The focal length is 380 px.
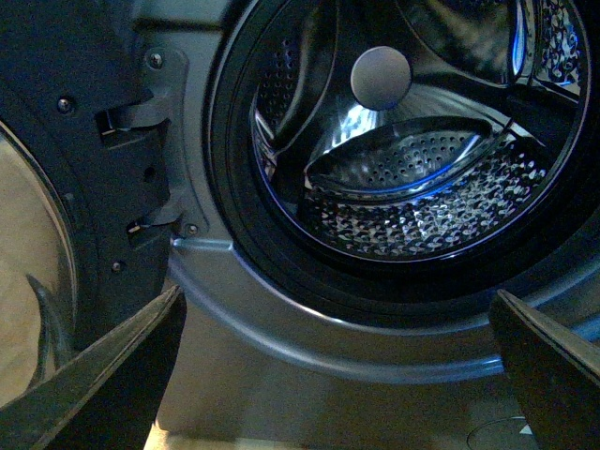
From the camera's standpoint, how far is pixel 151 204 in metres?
0.29

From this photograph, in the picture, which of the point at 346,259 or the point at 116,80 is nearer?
the point at 116,80

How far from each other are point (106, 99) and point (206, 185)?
109 mm

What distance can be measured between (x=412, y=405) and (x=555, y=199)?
0.28m

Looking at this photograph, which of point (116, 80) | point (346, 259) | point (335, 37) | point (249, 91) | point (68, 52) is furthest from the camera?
point (335, 37)

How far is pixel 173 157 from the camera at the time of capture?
0.996 ft

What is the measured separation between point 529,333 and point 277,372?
1.280 feet

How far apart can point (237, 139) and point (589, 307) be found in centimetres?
37.7

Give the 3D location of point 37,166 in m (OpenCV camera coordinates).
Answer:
(-0.142, -0.035, 0.201)

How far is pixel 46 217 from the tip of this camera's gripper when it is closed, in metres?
0.19

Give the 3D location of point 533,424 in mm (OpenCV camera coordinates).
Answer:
(52, 43, 82)

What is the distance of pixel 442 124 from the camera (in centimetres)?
71.3

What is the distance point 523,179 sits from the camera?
614 millimetres

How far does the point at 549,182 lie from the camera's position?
0.39 meters

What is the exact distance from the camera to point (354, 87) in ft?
2.18

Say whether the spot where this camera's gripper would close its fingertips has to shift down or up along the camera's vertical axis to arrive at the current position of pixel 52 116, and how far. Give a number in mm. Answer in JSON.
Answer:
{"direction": "up", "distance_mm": 81}

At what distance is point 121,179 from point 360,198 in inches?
20.98

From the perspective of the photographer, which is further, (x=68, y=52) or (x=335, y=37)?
(x=335, y=37)

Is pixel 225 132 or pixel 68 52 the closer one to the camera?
pixel 68 52

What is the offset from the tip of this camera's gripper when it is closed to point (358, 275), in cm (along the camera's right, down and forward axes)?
(5.7, 3.3, 32.8)

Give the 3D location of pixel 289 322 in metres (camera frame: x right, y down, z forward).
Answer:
(-0.011, 0.097, 0.398)

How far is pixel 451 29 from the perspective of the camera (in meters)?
0.61

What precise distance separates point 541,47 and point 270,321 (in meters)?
0.61

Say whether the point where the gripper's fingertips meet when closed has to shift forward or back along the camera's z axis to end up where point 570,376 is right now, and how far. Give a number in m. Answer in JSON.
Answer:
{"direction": "back", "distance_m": 0.029}

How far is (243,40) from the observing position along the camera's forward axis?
0.26 metres

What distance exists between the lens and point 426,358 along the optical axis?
1.370 ft

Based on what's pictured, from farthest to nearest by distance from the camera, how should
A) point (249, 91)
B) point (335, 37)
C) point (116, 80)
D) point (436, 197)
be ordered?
point (436, 197) → point (335, 37) → point (249, 91) → point (116, 80)
